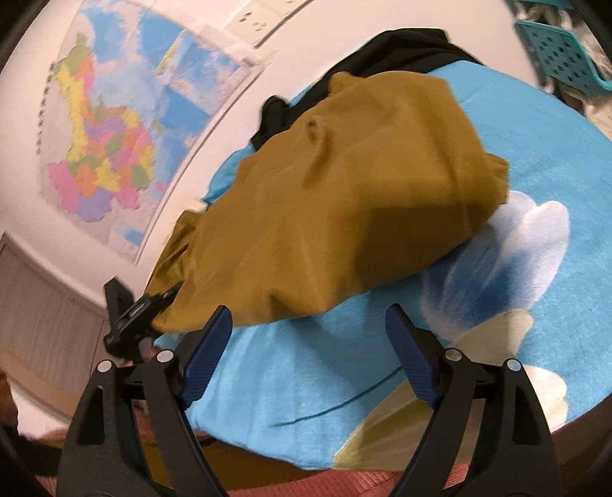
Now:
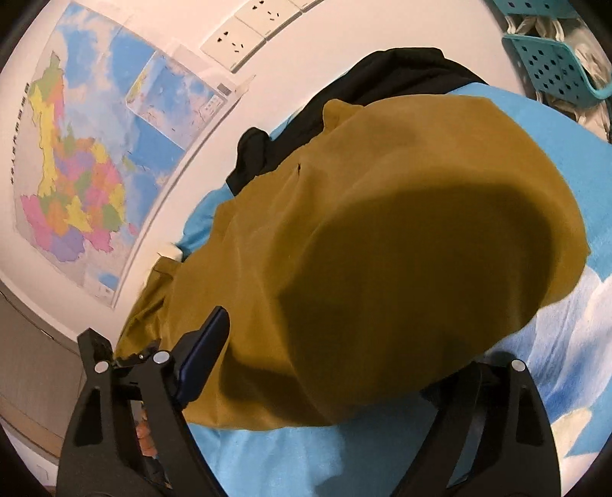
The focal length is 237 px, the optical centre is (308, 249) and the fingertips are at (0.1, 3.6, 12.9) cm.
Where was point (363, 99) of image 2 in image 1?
[367, 72]
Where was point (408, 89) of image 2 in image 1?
[408, 64]
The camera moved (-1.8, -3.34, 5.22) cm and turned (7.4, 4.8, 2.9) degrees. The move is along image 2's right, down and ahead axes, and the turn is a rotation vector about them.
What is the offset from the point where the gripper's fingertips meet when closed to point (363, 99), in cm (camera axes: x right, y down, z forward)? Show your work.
In image 1: (367, 72)
Lens distortion: too large to triangulate
Depth ≈ 25.1 cm
Right of the camera ≈ 7.0 cm
Down from the camera ≈ -19.0 cm
From the fingertips = (right, down, depth) − fingertips = (7.0, -19.0, 25.1) − (0.1, 3.6, 12.9) = (6.9, -22.6, 12.2) cm
Would the fingertips close on that exact spot? no
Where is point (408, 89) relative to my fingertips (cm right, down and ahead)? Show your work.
In image 1: (408, 64)
Lens distortion: too large to triangulate
Depth ≈ 21.0 cm
Right of the camera ≈ 11.6 cm
Down from the camera ≈ -18.5 cm
From the fingertips = (right, down, depth) − fingertips = (11.6, -18.5, 21.0) − (0.1, 3.6, 12.9) = (11.5, -22.1, 8.1) cm
Would the fingertips close on that exact spot? no
